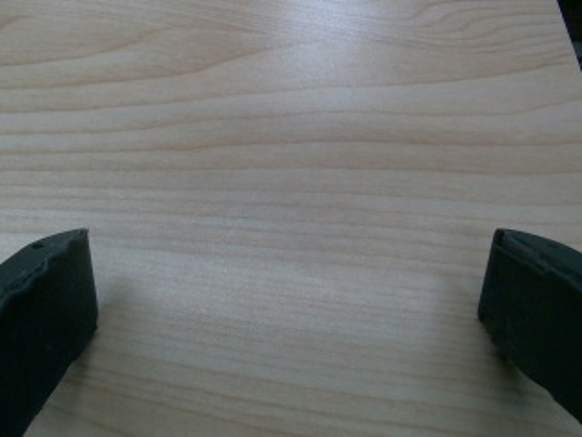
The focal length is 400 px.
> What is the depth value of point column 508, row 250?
approximately 79 millimetres
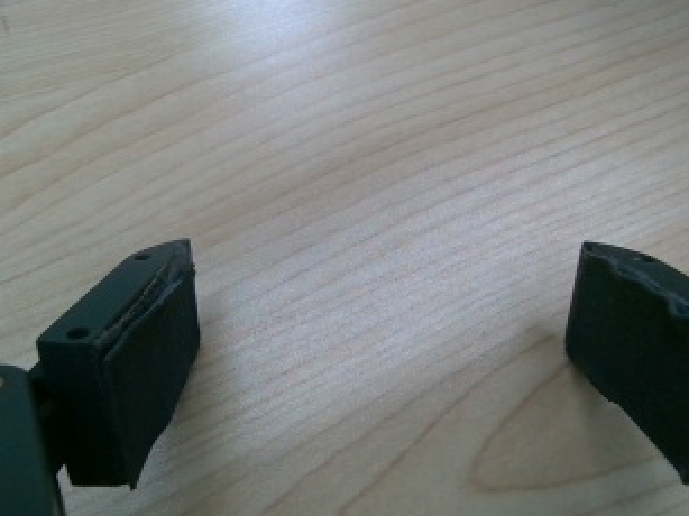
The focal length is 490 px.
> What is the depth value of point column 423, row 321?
approximately 104 millimetres
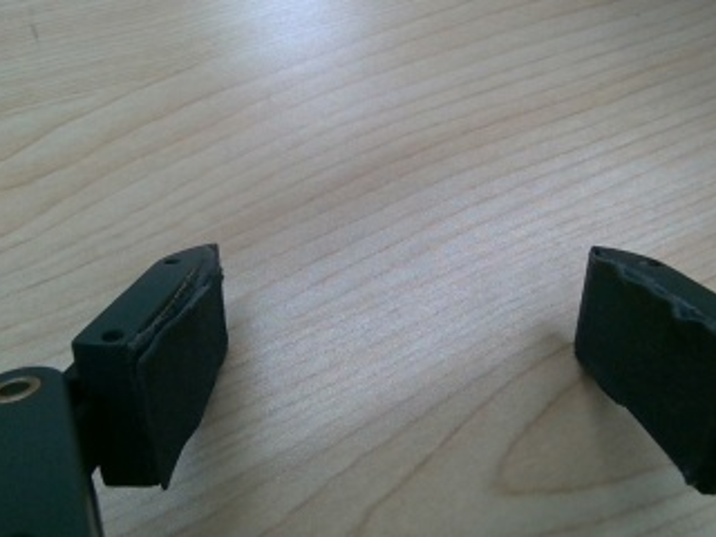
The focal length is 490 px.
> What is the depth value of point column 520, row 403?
approximately 98 millimetres
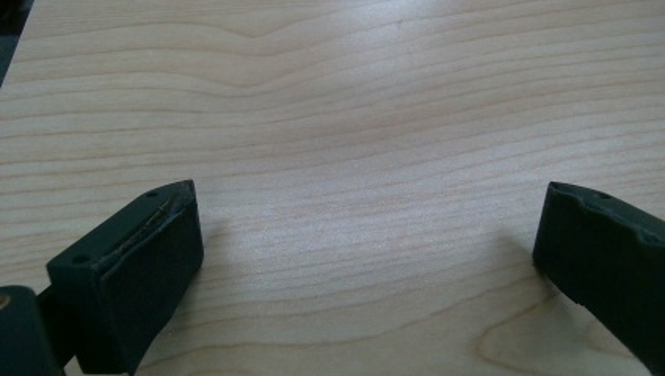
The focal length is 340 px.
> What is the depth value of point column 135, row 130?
approximately 114 millimetres
